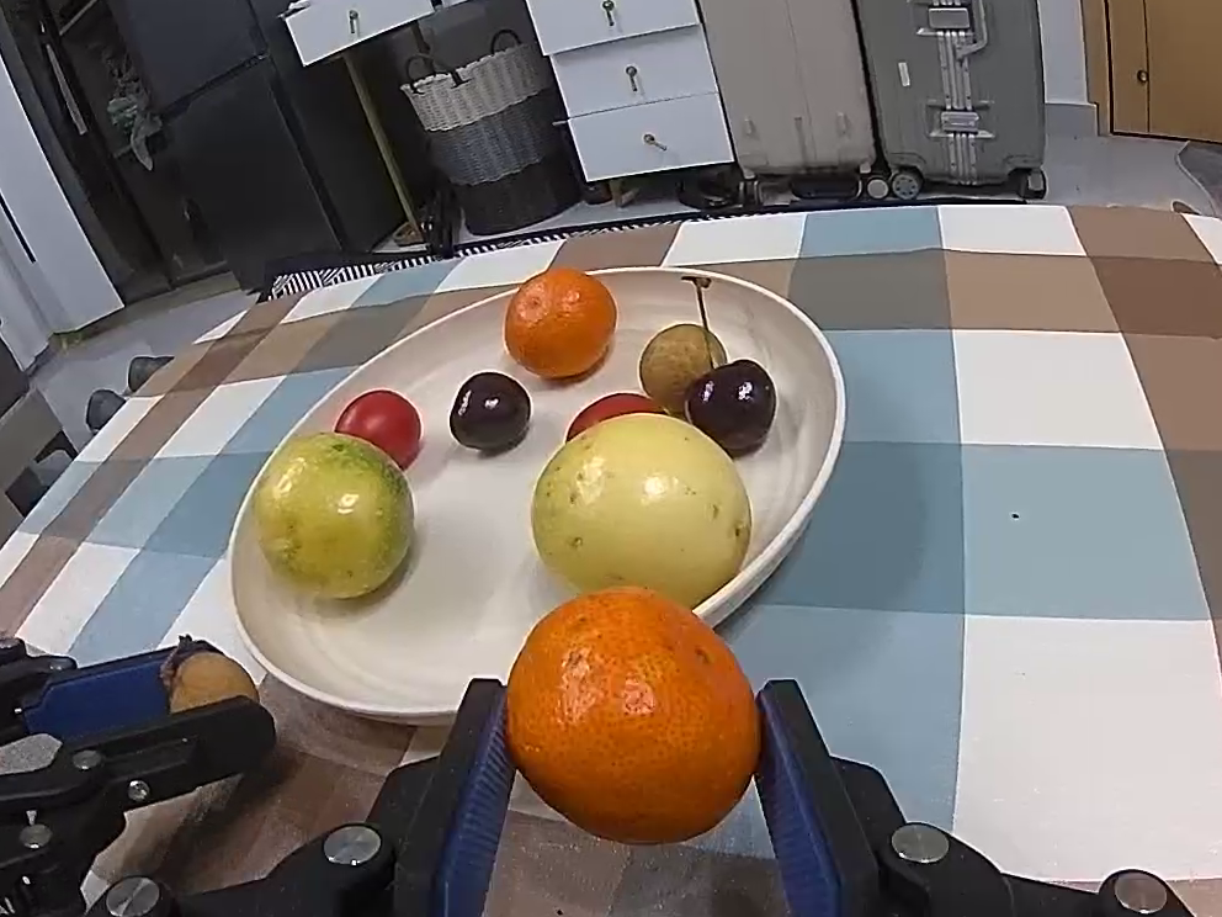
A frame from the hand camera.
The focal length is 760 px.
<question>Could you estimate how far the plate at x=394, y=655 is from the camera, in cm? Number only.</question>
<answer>20.3</answer>
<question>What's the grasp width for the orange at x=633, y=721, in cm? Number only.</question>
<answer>3.9</answer>
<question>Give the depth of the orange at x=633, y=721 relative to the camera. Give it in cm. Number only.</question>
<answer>10.0</answer>
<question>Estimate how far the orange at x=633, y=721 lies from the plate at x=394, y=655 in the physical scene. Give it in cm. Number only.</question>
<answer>12.3</answer>
